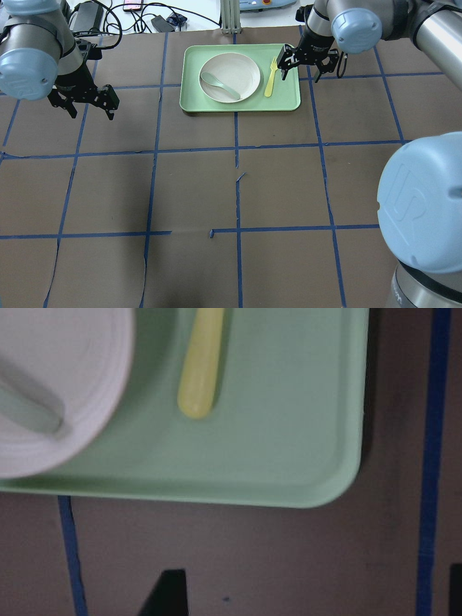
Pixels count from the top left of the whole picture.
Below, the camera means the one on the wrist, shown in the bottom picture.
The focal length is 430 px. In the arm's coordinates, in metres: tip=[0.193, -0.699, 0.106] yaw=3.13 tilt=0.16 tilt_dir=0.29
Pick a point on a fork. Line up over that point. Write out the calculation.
Fork: pixel (216, 309)
Going straight down, the gripper lands at: (330, 495)
Gap right in the picture ≈ -0.063 m
Gap up in the picture ≈ 0.108 m
Picture right, in the arm's axes = (cos(yaw), sin(yaw)) = (cos(3.13), sin(3.13)) = (-1.000, 0.012)
Picture up, in the arm's axes = (-sin(yaw), cos(yaw)) = (-0.012, -1.000)
Move = gap right * picture right + gap up * picture up = -0.063 * (-1.000, 0.012) + 0.108 * (-0.012, -1.000) = (0.062, -0.109) m
New position = tip + move = (0.193, -0.699) + (0.062, -0.109) = (0.255, -0.808) m
Distance to move = sqrt(0.062^2 + (-0.109)^2) = 0.125 m
Lined up to begin with (within 0.02 m)? 0.125 >= 0.02, so no
